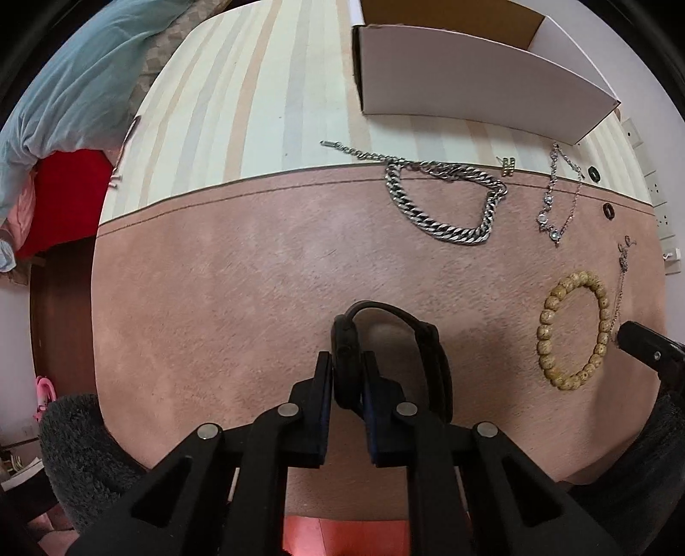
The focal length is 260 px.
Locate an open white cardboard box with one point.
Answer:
[471,72]

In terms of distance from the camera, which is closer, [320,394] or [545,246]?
[320,394]

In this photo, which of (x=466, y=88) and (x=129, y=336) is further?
(x=129, y=336)

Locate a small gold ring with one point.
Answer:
(509, 166)

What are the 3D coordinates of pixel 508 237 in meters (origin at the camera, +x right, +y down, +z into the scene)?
(0.095, -0.031, 0.129)

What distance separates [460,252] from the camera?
0.131 metres

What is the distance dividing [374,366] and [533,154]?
17.8cm

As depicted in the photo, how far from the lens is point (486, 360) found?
0.409 feet

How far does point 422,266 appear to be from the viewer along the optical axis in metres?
0.132

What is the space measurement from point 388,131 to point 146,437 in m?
0.280

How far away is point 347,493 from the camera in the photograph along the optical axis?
0.123 metres

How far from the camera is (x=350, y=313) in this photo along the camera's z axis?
0.414 feet

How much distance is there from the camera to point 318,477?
126 mm

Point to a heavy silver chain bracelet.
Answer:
(445, 205)

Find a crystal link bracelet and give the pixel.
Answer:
[556,197]

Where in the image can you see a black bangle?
[397, 342]

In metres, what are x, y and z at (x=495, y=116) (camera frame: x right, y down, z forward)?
(0.103, -0.118, 0.128)

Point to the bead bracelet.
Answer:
(574, 329)

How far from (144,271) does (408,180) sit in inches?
7.25

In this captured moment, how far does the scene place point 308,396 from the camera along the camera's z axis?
84 millimetres

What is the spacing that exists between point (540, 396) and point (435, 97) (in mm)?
194

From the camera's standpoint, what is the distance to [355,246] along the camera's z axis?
0.136 meters
